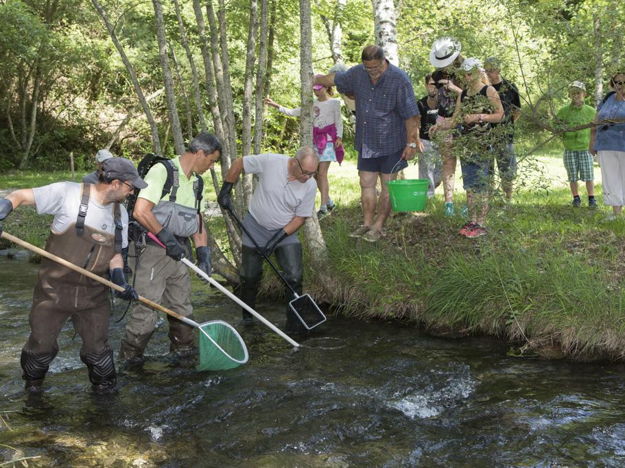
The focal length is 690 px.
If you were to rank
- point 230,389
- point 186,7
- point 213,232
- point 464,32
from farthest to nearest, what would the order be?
point 186,7 > point 213,232 > point 464,32 > point 230,389

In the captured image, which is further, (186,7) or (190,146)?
(186,7)

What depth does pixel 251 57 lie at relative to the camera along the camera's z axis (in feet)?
26.3

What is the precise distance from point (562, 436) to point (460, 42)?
12.3 feet

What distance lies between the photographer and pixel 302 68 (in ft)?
23.0

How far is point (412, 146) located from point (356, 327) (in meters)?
2.05

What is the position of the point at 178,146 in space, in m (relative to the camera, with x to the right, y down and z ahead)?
(-1.48, -0.96, 7.63)

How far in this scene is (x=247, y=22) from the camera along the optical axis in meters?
9.10

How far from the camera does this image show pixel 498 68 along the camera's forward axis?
6578 mm

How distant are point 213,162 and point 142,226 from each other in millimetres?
779

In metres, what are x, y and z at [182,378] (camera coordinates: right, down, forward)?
(-1.05, 1.17, 5.61)

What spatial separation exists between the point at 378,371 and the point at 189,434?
71.1 inches

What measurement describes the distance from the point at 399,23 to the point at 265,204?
37.8ft

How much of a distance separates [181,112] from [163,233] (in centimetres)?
1521

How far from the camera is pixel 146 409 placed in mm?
4977

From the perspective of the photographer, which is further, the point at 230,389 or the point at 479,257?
the point at 479,257

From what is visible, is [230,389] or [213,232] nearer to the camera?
[230,389]

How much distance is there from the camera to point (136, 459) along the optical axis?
427 centimetres

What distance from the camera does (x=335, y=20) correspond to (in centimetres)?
996

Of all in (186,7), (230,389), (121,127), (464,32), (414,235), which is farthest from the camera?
(121,127)

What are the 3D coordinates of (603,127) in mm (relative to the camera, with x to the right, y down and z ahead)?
(3476, -1279, 8296)

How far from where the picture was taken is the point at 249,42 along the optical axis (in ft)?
26.2

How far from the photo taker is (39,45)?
17.9 meters
